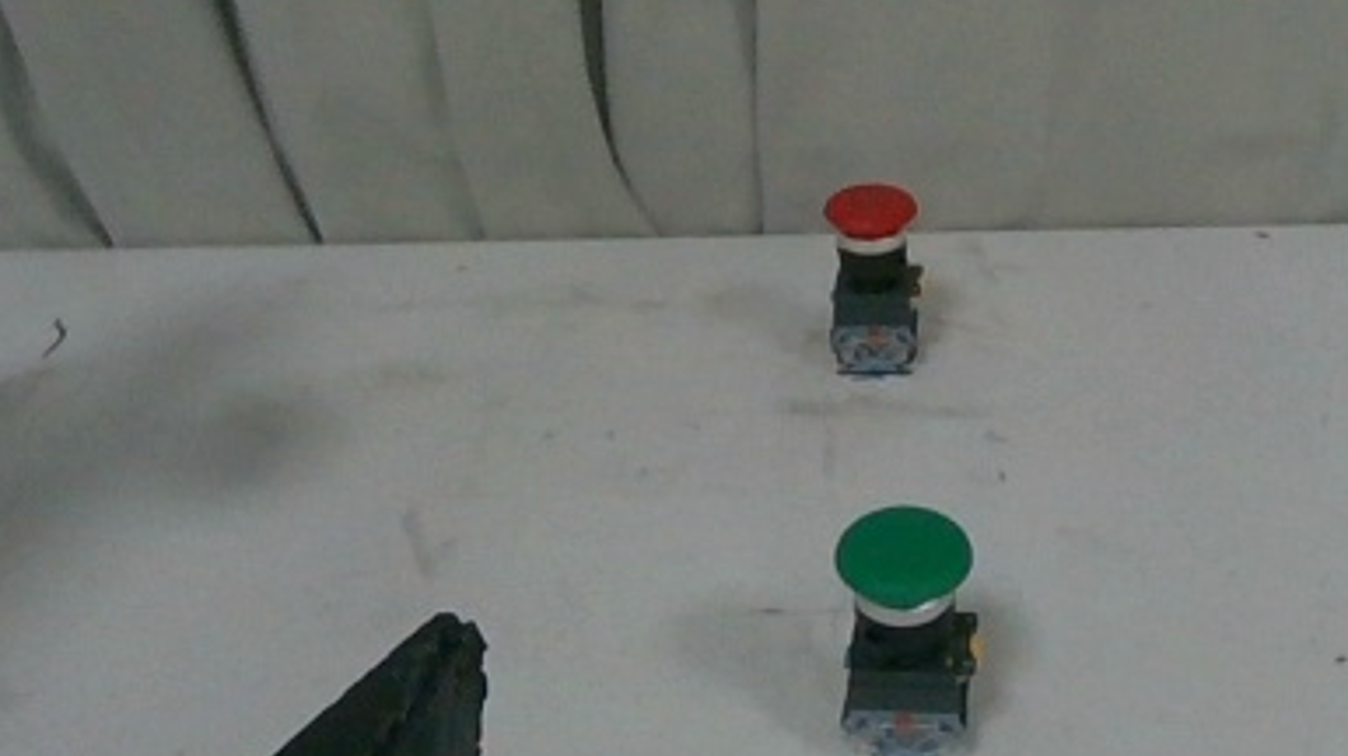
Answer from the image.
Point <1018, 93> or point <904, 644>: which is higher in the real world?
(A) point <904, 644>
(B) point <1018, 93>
(B)
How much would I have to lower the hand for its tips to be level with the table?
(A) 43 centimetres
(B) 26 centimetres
(B)
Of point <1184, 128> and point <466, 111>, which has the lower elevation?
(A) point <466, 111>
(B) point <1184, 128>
(B)
